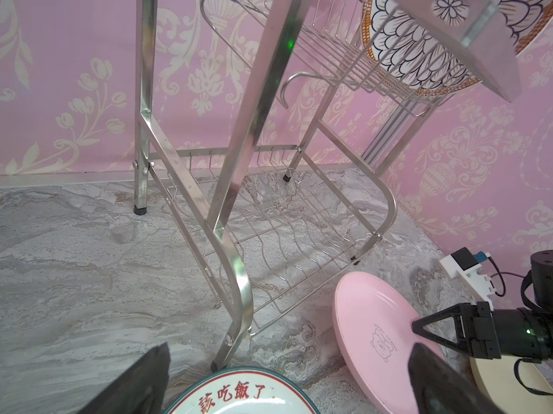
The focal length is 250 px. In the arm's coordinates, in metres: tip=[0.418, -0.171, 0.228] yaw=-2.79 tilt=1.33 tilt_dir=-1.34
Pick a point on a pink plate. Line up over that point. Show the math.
Pink plate: at (373, 343)
Spot straight below the gripper: below the picture
Error right in the picture ≈ 0.216 m
Error up in the picture ≈ 0.107 m
Picture right, in the arm's axes = (cos(yaw), sin(yaw)) = (cos(-2.79), sin(-2.79)) = (-0.939, -0.344)
Picture up, in the arm's axes = (-sin(yaw), cos(yaw)) = (0.344, -0.939)
Move = error right · picture right + error up · picture up = 0.216 · (-0.939, -0.344) + 0.107 · (0.344, -0.939) = (-0.166, -0.175) m
Target = tip + move = (0.418, -0.171) + (-0.166, -0.175) = (0.252, -0.346) m
Length of the move = √((-0.166)² + (-0.175)²) = 0.241 m
Lined up to begin with (within 0.02 m)? 0.241 ≥ 0.02, so no
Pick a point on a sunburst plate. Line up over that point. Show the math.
Sunburst plate: at (240, 412)
Spot straight below the gripper: below the picture
Error right in the picture ≈ 0.045 m
Error up in the picture ≈ 0.027 m
Picture right, in the arm's axes = (cos(yaw), sin(yaw)) = (cos(-2.79), sin(-2.79)) = (-0.939, -0.344)
Picture up, in the arm's axes = (-sin(yaw), cos(yaw)) = (0.344, -0.939)
Move = error right · picture right + error up · picture up = 0.045 · (-0.939, -0.344) + 0.027 · (0.344, -0.939) = (-0.033, -0.041) m
Target = tip + move = (0.418, -0.171) + (-0.033, -0.041) = (0.385, -0.212) m
Length of the move = √((-0.033)² + (-0.041)²) = 0.053 m
Lined up to begin with (within 0.02 m)? 0.053 ≥ 0.02, so no
